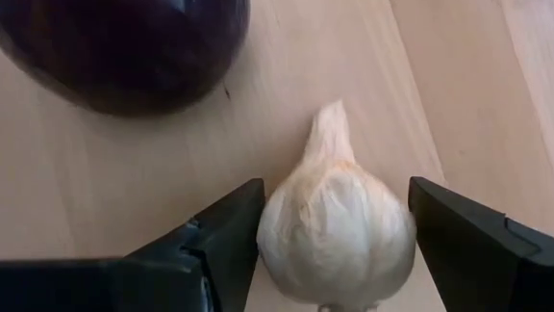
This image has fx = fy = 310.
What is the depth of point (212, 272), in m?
0.06
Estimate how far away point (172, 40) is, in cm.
7.8
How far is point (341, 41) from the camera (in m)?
0.12
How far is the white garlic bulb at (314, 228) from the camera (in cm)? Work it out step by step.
True size ~ 4.1 cm
Endpoints: (263, 261), (385, 185)
Size in the image = sqrt((385 - 263)**2 + (261 - 185)**2) = 144 px
Depth = focal length * true size / size in the image = 310 * 4.1 / 144 = 8.8 cm
